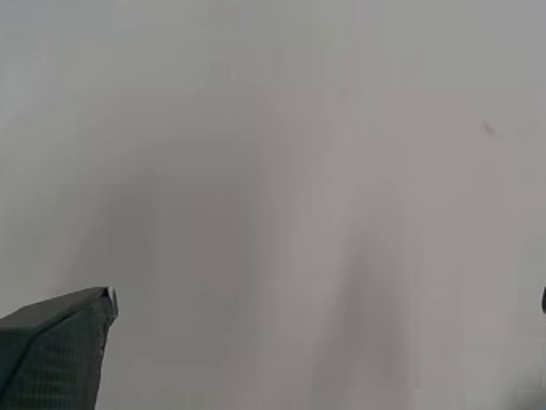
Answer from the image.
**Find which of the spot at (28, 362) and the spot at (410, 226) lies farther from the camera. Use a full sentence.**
Of the spot at (28, 362) and the spot at (410, 226), the more remote from the camera is the spot at (410, 226).

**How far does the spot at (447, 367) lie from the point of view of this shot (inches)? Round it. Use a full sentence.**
The estimated depth of the spot at (447, 367) from the camera is 7 inches.

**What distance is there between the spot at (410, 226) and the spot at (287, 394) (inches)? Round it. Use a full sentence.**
The spot at (410, 226) and the spot at (287, 394) sit about 3 inches from each other.

